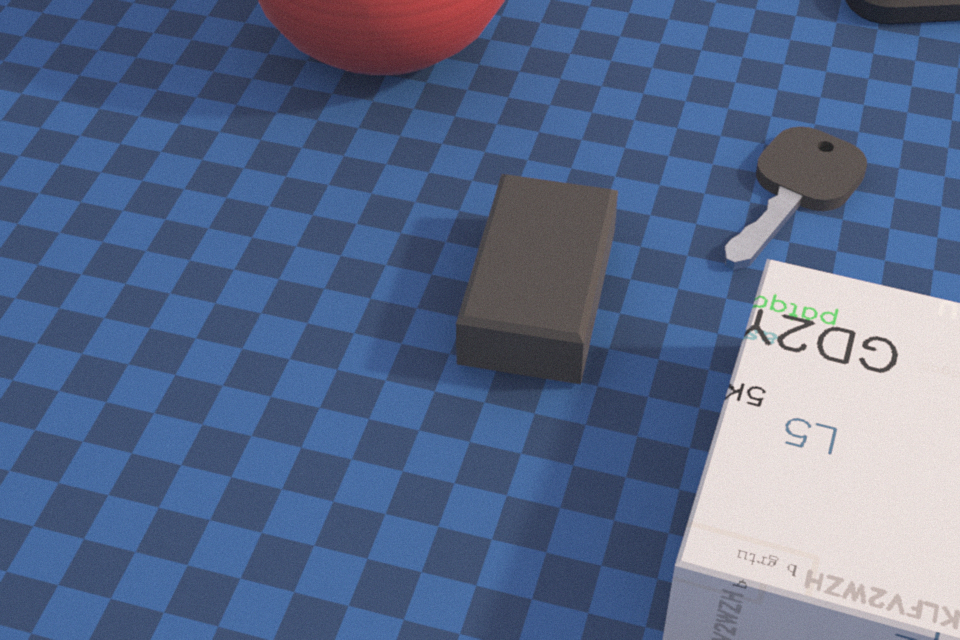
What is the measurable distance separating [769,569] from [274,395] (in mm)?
112

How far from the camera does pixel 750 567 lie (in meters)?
0.252

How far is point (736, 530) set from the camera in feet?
0.844

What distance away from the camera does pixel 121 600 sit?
27.9 cm

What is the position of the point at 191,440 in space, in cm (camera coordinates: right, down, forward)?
(-5.8, 2.4, 30.4)

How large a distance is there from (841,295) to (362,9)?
128 mm

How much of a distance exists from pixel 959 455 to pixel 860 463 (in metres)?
0.018

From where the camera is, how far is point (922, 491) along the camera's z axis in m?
0.263

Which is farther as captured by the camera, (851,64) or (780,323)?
(851,64)

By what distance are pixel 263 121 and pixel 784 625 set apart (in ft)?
0.608

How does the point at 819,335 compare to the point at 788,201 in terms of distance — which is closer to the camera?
the point at 819,335

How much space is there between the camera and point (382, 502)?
294 millimetres

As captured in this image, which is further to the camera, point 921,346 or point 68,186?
point 68,186

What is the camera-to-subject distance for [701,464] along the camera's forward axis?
0.300 m

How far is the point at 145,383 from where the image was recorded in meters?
0.315

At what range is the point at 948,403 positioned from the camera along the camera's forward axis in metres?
0.276

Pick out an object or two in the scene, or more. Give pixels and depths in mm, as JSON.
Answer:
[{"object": "key", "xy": [797, 182], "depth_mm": 350}]

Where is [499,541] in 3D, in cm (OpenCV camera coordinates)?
(0.4, 4.2, 28.8)
